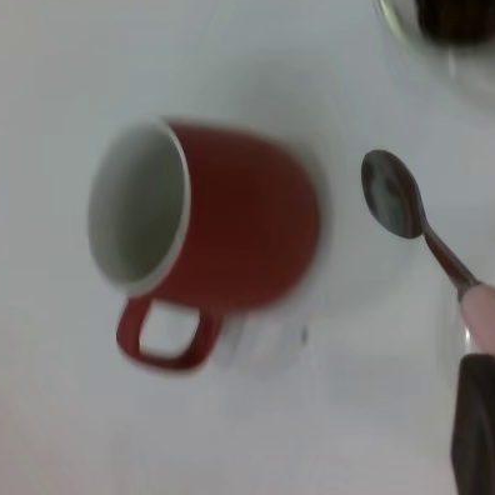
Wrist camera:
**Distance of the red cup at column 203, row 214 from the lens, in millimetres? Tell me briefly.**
The range from the camera to the red cup at column 203, row 214 is 319 mm.

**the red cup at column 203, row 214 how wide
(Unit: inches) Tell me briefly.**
Width-wise, the red cup at column 203, row 214 comes in at 4.2 in.

